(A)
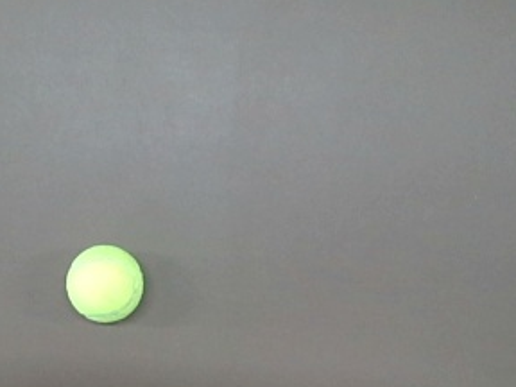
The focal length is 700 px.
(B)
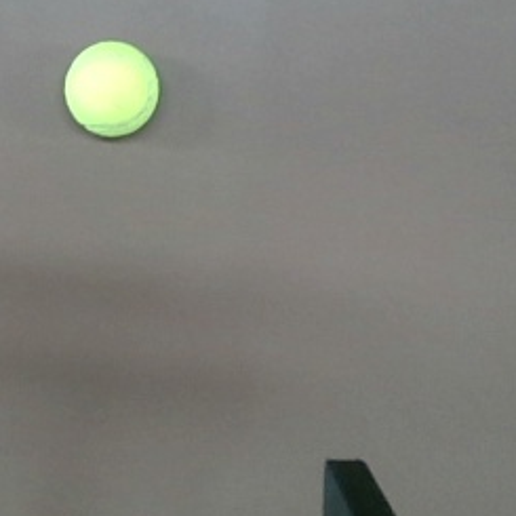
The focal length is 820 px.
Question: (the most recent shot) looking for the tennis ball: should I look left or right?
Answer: left

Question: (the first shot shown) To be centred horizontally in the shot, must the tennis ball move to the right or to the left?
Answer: right

